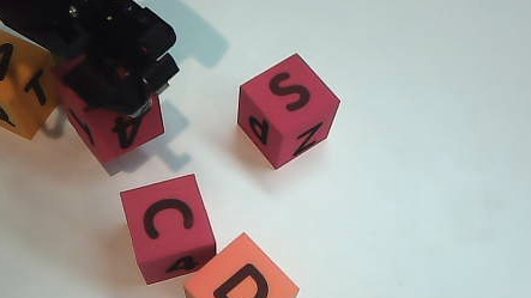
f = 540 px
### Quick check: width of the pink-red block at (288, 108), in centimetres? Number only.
6.8

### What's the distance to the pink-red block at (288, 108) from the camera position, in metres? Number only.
0.375

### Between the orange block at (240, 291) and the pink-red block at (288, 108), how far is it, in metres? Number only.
0.133

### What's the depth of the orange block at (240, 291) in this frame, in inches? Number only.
12.9

